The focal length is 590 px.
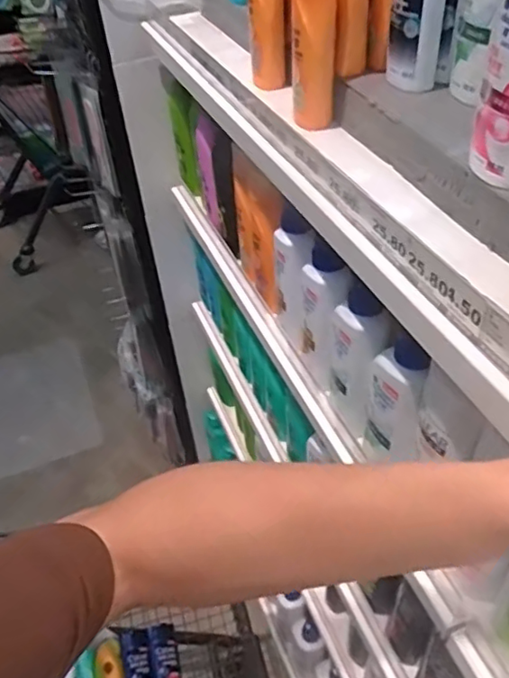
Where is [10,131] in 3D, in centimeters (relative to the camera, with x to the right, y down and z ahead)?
(-93.5, -79.7, 223.7)

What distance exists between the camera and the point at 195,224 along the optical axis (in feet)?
3.611

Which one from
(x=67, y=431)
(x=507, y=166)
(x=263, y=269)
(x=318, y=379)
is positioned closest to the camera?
(x=507, y=166)

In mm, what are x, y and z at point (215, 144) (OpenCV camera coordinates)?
(-55, -277, 834)

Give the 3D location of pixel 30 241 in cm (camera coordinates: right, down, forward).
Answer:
(-89.9, -39.1, 234.7)

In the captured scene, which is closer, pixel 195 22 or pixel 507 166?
pixel 507 166

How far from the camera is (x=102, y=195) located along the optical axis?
115.9 centimetres

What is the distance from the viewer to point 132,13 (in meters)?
0.925

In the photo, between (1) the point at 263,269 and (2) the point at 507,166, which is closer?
(2) the point at 507,166

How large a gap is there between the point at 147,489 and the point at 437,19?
469 mm

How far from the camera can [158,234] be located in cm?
120.9

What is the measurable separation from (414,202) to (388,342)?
132 millimetres

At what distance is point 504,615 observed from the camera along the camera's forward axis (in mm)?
507

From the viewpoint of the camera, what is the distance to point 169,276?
1.269m

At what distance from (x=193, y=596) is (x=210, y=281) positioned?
2.882ft

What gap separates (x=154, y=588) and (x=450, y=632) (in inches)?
13.91

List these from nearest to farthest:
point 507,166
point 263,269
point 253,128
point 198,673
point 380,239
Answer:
point 507,166, point 380,239, point 253,128, point 263,269, point 198,673

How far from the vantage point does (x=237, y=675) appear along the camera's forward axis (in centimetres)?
105.8

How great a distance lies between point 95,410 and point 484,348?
1954 millimetres

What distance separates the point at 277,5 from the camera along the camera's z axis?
632 millimetres

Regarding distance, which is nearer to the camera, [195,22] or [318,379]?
[318,379]

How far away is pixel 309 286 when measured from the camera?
0.663m

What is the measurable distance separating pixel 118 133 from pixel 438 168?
0.702m
